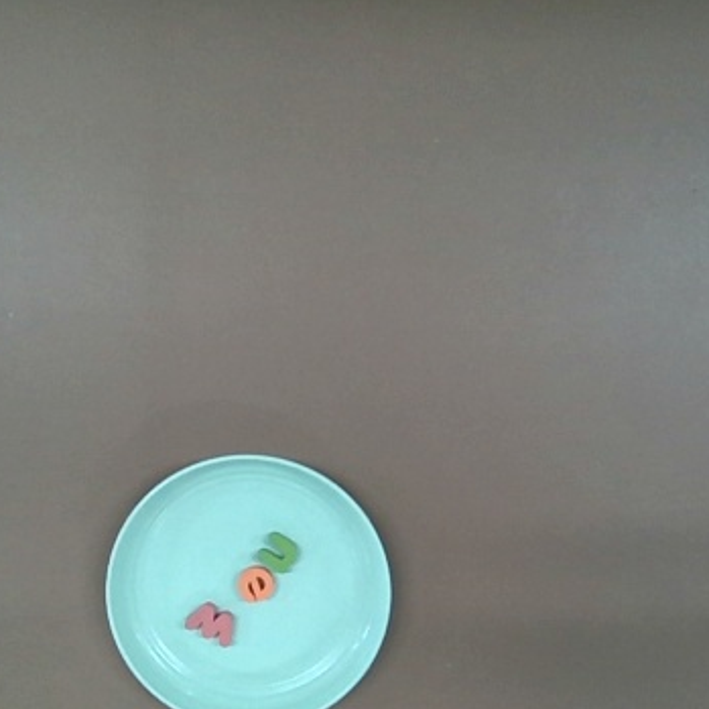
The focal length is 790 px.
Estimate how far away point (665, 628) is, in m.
0.575
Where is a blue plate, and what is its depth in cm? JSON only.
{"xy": [307, 642], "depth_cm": 57.2}
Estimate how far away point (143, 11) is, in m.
0.522
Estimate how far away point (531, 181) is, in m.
0.536
